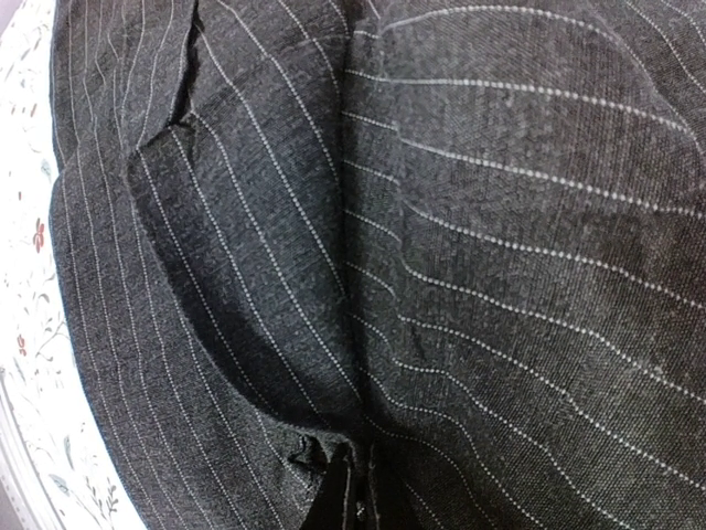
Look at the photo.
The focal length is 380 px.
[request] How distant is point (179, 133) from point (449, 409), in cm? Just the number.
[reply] 11.5
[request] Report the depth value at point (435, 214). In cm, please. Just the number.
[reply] 8.5
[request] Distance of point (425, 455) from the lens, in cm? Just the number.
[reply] 8.4
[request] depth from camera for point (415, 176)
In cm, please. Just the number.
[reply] 8.8
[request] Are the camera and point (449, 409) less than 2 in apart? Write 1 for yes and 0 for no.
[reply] 0
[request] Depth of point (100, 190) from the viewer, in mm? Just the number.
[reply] 122
